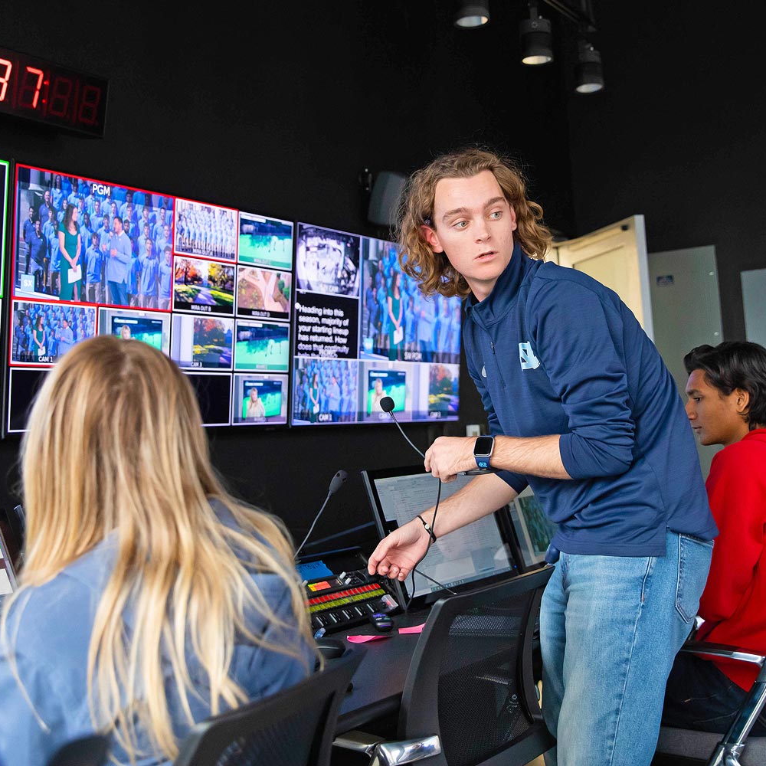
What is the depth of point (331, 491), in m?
2.422
